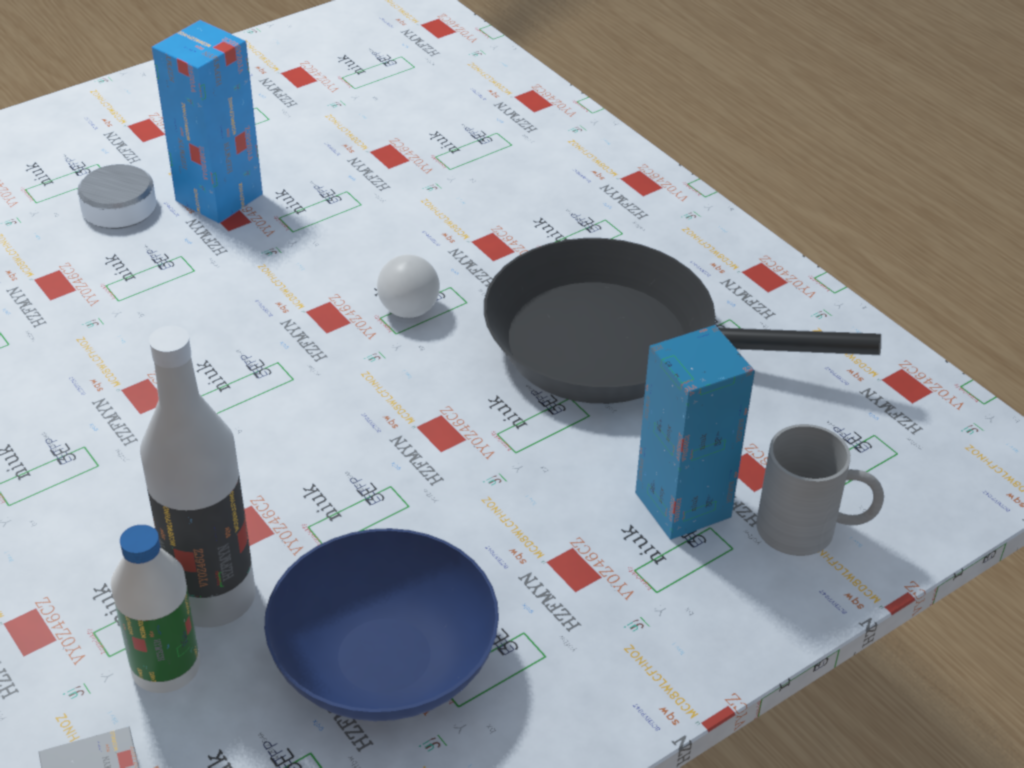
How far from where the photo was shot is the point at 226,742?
4.300 feet

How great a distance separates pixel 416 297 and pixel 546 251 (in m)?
0.161

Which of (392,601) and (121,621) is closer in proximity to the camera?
(121,621)

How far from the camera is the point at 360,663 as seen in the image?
136.7 centimetres

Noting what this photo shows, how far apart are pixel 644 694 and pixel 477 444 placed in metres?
0.330

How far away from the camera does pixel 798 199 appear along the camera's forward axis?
334.2cm

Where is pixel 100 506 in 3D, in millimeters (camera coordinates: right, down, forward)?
(-385, 115, 1501)

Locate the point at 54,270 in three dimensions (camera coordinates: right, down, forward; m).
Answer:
(-0.501, -0.124, 1.757)

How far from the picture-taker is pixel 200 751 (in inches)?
51.34

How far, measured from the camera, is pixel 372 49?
210.7 centimetres

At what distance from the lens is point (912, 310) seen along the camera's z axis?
308.2 cm

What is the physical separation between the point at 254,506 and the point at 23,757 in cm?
31.9

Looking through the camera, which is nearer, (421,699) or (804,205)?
(421,699)

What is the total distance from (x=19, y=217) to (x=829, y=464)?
3.152 ft

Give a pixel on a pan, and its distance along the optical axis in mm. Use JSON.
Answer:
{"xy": [612, 316], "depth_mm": 1709}

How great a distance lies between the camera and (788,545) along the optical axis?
4.800 ft

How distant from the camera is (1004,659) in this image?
2468mm

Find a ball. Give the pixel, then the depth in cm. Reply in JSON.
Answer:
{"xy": [408, 286], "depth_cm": 166.1}

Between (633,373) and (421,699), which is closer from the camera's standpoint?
(421,699)
